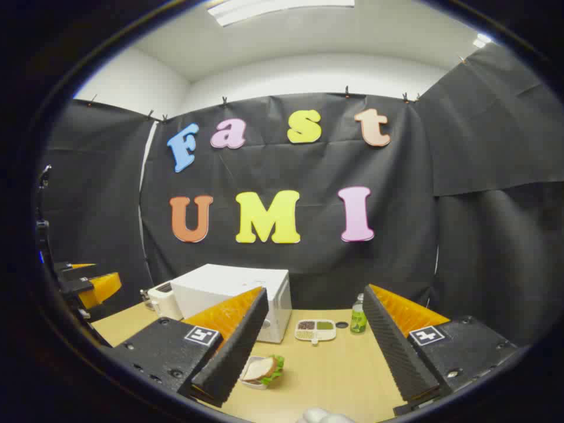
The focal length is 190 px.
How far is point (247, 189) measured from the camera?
1.06 meters

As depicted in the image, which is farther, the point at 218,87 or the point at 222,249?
the point at 218,87

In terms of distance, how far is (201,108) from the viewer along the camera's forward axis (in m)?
1.23

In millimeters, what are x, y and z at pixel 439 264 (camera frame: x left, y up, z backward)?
(-785, -308, -675)

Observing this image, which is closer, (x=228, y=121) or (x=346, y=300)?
(x=346, y=300)

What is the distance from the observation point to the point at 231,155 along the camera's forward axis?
108.9 cm

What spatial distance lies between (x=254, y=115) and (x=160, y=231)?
1.10 metres

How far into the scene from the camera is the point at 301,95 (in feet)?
3.37

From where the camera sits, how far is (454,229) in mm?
585

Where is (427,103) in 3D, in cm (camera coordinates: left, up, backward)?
(-78.1, 71.3, -64.7)

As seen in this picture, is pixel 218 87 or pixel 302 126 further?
pixel 218 87

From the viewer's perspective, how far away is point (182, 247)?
3.642ft

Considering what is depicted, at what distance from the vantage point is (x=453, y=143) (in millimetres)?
533

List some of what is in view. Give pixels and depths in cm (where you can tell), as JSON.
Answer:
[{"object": "small white dish", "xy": [254, 385]}, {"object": "divided tray", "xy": [314, 329], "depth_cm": 60.4}]

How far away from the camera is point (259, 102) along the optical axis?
1.09m

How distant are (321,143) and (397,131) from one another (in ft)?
1.50

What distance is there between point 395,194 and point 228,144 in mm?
1026

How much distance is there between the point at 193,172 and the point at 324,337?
4.111 feet
